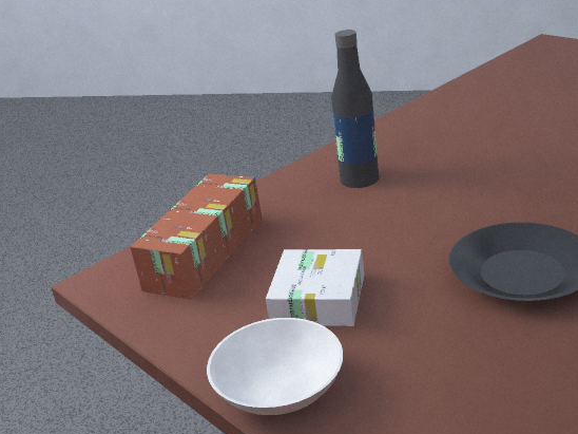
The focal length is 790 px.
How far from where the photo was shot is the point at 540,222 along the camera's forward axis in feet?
3.447

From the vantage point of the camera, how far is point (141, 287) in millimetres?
1026

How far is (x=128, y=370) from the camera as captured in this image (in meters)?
2.403

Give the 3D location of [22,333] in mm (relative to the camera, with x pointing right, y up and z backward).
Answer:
(-898, -391, -2649)

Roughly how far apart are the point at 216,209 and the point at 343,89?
259mm

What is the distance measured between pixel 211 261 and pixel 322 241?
0.157 metres

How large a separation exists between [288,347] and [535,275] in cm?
31.1

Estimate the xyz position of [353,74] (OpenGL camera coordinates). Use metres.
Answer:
(0.092, 0.203, -1.130)

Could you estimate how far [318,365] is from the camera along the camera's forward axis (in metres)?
0.841

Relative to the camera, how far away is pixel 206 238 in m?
1.014

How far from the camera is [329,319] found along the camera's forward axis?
90.9 centimetres

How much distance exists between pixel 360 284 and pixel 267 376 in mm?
182

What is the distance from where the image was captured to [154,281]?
3.312ft

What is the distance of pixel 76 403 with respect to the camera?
229.7cm

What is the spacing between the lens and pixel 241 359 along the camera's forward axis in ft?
2.812

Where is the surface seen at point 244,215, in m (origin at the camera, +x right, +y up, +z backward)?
(-0.063, 0.002, -1.103)

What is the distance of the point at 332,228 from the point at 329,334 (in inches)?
11.41
